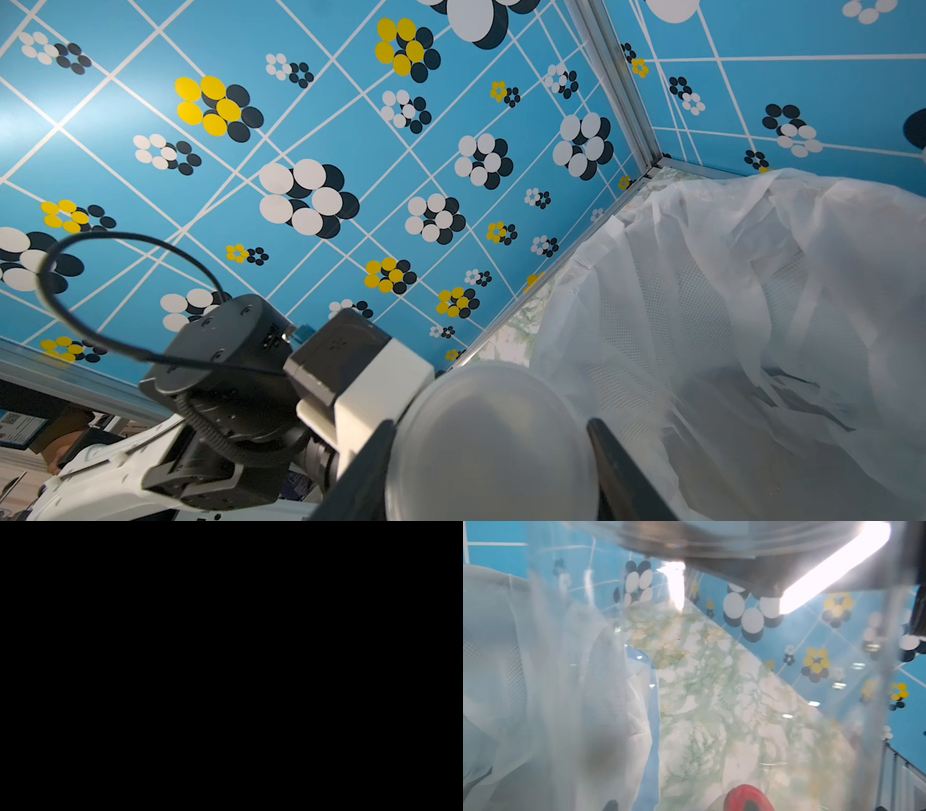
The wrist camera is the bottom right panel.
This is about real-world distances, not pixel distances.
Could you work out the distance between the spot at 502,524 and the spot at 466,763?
34.3cm
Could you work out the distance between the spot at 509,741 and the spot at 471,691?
8.8cm
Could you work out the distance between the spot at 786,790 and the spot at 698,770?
14.9cm
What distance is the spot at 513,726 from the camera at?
27.7cm
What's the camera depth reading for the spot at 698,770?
42.4cm
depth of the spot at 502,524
38.2cm
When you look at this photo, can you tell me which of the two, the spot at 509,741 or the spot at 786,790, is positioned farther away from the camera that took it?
the spot at 786,790
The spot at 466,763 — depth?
28.2cm
